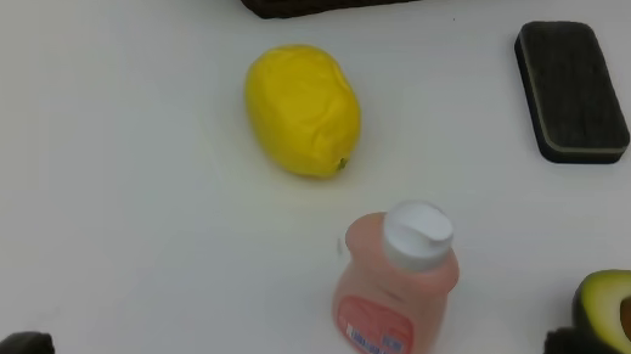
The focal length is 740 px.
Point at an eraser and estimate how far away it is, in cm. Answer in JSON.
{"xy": [569, 91], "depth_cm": 46.1}
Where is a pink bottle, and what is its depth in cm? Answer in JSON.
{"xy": [395, 287], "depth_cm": 33.2}
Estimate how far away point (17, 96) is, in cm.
47.2
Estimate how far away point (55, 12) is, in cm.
52.1
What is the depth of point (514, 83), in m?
0.48
